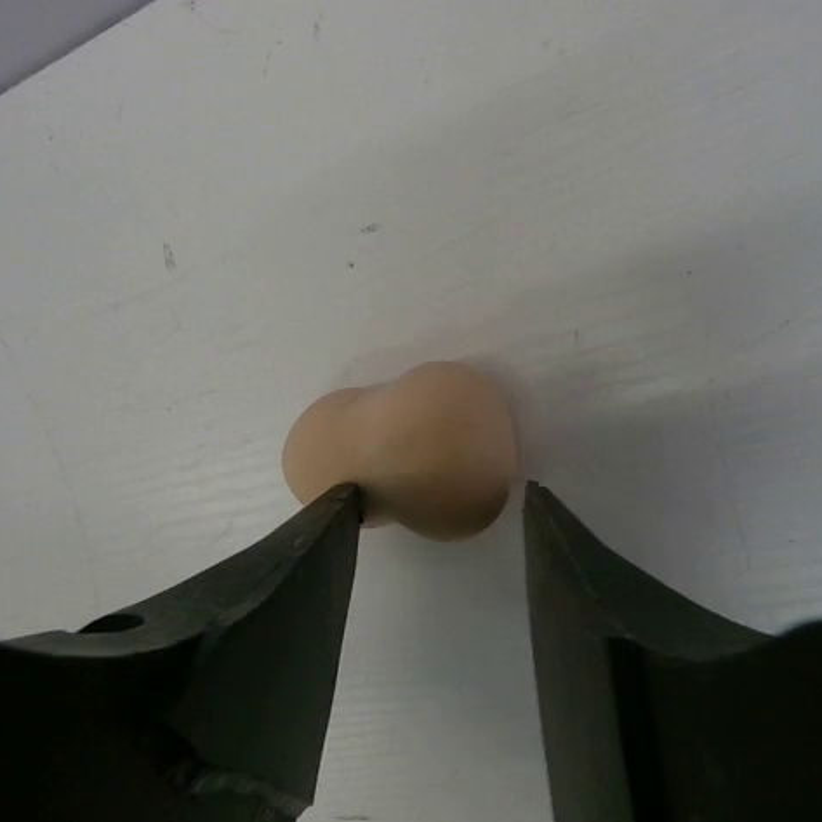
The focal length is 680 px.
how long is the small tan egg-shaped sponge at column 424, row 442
5.1 cm

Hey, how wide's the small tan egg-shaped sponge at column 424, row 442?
3.4 cm

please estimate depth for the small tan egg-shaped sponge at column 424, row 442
13.3 cm

